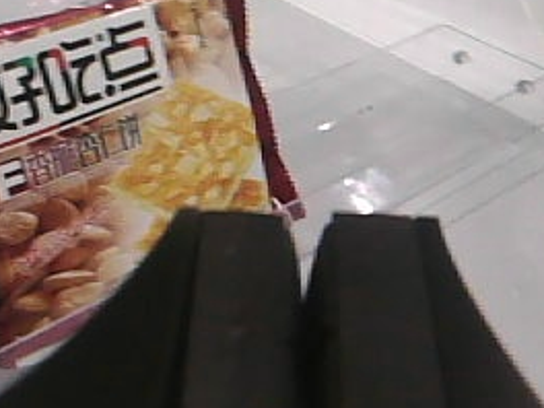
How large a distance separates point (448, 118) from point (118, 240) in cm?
22.9

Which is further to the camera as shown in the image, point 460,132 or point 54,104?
point 460,132

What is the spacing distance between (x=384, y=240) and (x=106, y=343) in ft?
0.110

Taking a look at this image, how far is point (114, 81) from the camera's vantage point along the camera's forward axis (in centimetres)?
37.8

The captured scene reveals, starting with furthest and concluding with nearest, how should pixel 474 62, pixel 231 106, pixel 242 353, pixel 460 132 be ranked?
pixel 474 62
pixel 460 132
pixel 231 106
pixel 242 353

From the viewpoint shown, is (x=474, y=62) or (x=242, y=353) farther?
(x=474, y=62)

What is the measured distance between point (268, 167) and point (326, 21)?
240 mm

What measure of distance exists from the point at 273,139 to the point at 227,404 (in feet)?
1.181

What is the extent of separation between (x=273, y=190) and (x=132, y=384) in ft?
1.184

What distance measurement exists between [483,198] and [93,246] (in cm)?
19.9

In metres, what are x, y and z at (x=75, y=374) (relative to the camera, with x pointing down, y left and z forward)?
(0.013, 0.016, 0.084)

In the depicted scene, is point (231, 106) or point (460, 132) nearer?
point (231, 106)

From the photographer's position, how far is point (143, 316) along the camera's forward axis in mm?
94

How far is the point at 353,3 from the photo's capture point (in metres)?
0.677

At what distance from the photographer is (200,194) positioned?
16.23 inches

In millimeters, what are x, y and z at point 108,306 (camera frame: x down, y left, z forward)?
(9, 15, 95)

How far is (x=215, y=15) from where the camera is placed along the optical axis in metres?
0.402

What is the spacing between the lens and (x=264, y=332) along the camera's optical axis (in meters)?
0.094

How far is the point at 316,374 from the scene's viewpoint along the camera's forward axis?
3.55 inches

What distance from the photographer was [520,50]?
24.41 inches

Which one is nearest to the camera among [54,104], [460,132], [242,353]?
[242,353]

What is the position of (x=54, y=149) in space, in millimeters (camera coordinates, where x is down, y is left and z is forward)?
(-20, 78, 368)

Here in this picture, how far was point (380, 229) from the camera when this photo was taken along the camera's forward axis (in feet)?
0.364
